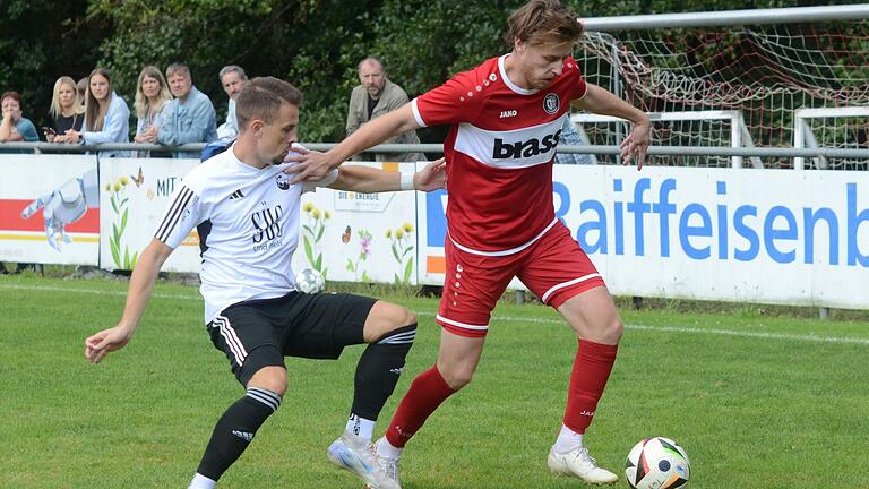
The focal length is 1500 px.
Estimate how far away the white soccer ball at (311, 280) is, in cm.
1276.6
